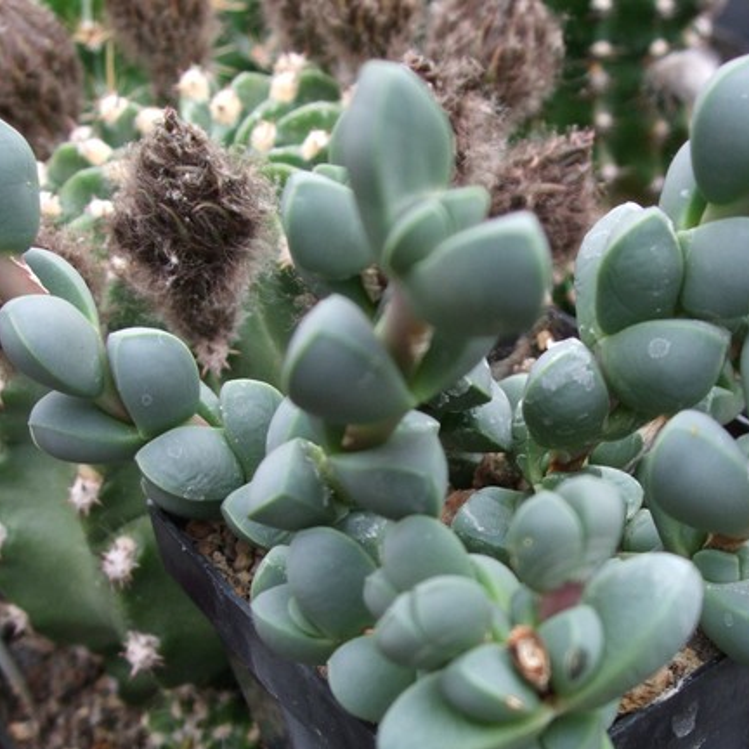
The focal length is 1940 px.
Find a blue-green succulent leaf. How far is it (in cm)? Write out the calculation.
Position in the image: (392, 144)
Edges: (380, 252), (396, 63)
Span in the image = sqrt((396 - 380)**2 + (252 - 63)**2) = 190 px
Real span ~ 2.0 cm
Distance from the camera = focal length * real span / span in the image = 1940 * 2.0 / 190 = 20.4 cm
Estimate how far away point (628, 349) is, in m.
0.251
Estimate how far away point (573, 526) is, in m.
0.222
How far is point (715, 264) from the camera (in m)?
0.246
